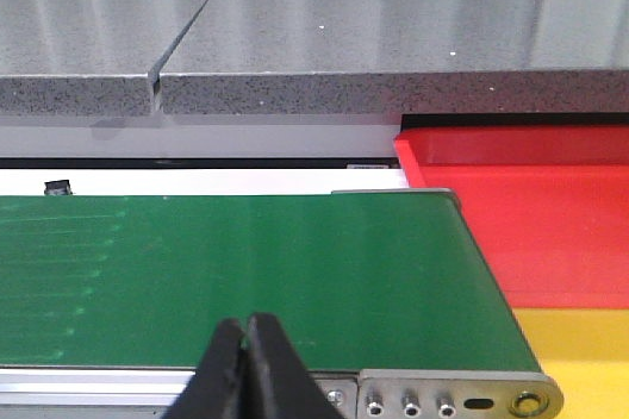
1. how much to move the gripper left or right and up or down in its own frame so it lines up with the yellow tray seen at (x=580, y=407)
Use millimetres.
Right: 169 millimetres, then down: 134 millimetres.
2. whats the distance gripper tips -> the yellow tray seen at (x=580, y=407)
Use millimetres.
263 millimetres.
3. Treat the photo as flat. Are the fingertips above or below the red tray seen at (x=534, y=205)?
Below.
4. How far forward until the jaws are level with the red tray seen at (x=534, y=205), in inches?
14.0 inches.
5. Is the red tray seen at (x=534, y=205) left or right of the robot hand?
Right.
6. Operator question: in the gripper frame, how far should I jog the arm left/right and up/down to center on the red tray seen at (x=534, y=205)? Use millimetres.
Right: 232 millimetres, then down: 100 millimetres.
